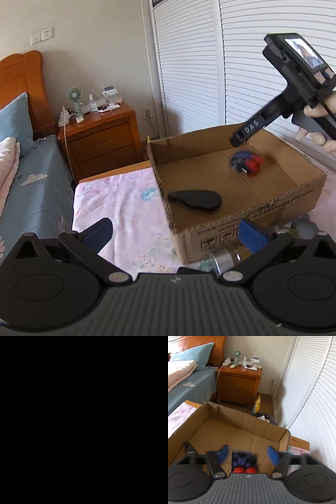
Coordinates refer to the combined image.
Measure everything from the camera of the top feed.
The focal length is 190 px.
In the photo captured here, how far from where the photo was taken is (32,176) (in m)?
0.678

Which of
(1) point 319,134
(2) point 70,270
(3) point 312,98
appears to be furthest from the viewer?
(1) point 319,134

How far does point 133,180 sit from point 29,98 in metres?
1.051

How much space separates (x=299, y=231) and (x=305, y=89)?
18.0 centimetres

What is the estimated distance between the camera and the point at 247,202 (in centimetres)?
29.9

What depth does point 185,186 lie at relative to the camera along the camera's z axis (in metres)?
0.358

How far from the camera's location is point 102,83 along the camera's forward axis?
4.203ft

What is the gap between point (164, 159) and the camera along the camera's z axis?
0.426 metres

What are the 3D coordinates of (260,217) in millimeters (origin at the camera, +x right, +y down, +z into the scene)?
(117, 63, 220)

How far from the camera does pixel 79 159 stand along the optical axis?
1080 millimetres

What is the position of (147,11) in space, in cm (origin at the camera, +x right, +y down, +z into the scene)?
(-16.4, -118.5, 111.3)

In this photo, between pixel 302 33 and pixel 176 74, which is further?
pixel 176 74

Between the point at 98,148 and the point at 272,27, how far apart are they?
105.6cm

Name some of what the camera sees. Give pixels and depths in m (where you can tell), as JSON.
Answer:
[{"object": "toy", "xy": [247, 164], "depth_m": 0.328}, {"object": "box", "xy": [256, 220]}, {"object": "nightstand", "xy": [99, 139], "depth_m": 1.083}]

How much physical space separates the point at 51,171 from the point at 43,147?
0.279m

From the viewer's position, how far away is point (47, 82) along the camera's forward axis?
107.0cm

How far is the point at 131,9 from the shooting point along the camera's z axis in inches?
42.72
